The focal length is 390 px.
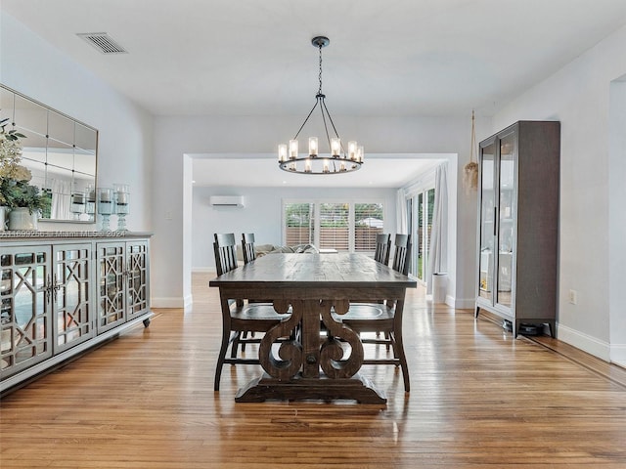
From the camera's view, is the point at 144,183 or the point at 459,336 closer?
the point at 459,336

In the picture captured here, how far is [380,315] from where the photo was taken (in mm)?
2441

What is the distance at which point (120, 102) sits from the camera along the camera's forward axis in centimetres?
415

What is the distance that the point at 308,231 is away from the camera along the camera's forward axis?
1030 centimetres

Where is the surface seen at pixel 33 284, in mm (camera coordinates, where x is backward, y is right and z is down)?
(-2332, -1680, 303)

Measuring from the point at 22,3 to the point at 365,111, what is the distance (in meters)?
3.32

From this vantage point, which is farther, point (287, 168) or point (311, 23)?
point (287, 168)

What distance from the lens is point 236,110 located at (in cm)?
469

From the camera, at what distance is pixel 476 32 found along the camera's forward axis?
9.29 ft

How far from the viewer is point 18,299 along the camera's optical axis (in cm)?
221

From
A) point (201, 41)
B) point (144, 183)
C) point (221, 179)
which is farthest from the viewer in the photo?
point (221, 179)

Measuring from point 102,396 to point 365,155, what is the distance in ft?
12.2

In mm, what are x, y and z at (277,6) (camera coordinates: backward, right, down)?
(-2510, -231, -1478)

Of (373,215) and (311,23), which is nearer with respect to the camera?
(311,23)

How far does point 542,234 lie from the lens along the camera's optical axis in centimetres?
356

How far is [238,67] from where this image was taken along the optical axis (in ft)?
11.4

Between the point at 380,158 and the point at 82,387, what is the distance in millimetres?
3956

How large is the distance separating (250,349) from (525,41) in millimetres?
3237

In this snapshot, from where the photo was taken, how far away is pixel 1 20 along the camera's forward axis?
2.59 metres

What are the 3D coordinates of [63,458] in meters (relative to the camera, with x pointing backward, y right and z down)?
(-1.63, -1.05, 0.94)

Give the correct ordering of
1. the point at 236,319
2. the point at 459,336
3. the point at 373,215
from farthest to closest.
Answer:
the point at 373,215 > the point at 459,336 > the point at 236,319

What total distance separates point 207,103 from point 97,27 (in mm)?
1657

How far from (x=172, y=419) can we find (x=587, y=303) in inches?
125
